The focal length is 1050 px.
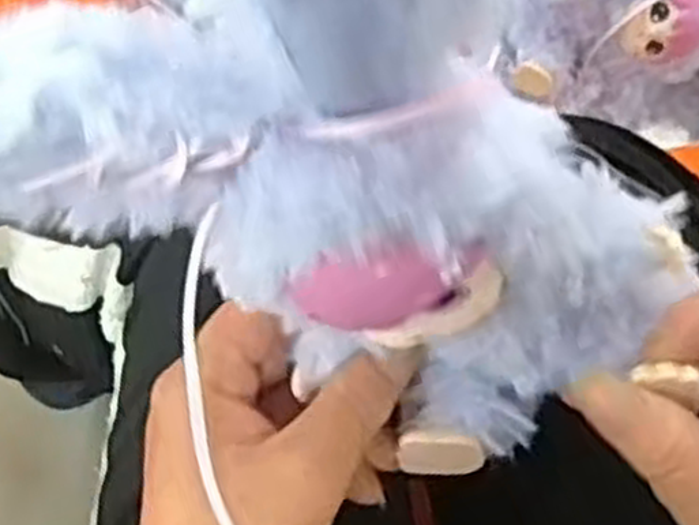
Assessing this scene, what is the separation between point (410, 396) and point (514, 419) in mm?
32

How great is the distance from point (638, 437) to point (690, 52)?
0.46 metres

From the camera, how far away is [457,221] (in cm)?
25.1

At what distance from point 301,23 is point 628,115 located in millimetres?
552

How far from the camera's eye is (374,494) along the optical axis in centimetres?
33.4

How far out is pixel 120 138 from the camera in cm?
22.2

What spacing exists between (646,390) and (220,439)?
0.12 metres

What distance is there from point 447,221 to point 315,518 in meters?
0.11

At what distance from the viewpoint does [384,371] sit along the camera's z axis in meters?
0.32

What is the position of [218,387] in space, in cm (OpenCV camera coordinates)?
(-3.9, 3.7, 31.1)

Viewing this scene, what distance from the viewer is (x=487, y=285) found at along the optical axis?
28.1 cm

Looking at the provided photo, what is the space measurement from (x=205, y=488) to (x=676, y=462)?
0.13 m

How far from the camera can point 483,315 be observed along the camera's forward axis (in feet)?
0.93

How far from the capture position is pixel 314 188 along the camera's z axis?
248mm

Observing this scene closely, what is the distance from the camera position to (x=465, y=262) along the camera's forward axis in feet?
0.87

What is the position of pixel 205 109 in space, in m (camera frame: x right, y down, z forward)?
(-0.034, -0.036, 0.241)

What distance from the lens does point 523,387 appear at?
324mm

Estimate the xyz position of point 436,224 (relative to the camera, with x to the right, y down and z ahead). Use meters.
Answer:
(0.020, -0.009, 0.249)
